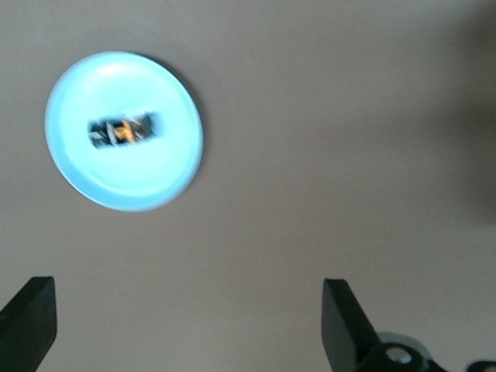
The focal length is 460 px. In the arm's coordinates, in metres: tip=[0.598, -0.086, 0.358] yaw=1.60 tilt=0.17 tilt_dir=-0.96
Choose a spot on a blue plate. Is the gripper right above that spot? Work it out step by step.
Blue plate: at (135, 177)
Where the gripper would land: (254, 129)
Offset right in the picture ~ -0.145 m
Offset up in the picture ~ -0.060 m
Picture right, in the arm's axes = (cos(yaw), sin(yaw)) = (cos(1.60), sin(1.60)) = (-0.029, 1.000)
Picture up, in the arm's axes = (-sin(yaw), cos(yaw)) = (-1.000, -0.029)
Move = offset right * picture right + offset up * picture up = -0.145 * (-0.029, 1.000) + (-0.060) * (-1.000, -0.029) = (0.064, -0.143) m
Target = tip + move = (0.598, -0.086) + (0.064, -0.143) = (0.662, -0.229) m
Distance to move = sqrt(0.064**2 + (-0.143)**2) = 0.157 m
Lined up (within 0.02 m)? 0.157 >= 0.02, so no
